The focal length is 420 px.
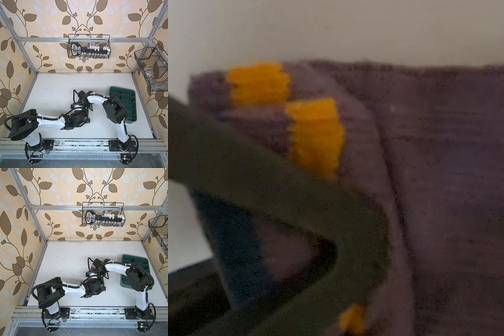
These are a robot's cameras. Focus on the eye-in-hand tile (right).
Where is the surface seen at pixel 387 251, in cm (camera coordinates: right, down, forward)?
(1.0, 1.6, 9.1)

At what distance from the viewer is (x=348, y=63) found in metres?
0.099

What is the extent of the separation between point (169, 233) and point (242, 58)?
5.7cm

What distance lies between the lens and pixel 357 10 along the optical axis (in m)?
0.098

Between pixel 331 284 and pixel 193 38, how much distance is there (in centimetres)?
7.7

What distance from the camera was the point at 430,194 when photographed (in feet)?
0.320

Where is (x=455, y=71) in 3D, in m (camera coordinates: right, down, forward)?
(0.026, -0.020, 0.092)

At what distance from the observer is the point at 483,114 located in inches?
3.57

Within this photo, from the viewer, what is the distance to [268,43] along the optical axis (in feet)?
0.352

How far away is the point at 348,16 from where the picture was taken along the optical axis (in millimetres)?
99

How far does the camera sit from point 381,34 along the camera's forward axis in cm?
9.7

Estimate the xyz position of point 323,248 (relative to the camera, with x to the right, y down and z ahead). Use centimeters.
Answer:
(-0.3, 1.4, 8.1)

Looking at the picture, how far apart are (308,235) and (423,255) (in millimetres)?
34

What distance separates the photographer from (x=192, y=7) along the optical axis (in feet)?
0.371

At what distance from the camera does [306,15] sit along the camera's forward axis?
0.336 ft
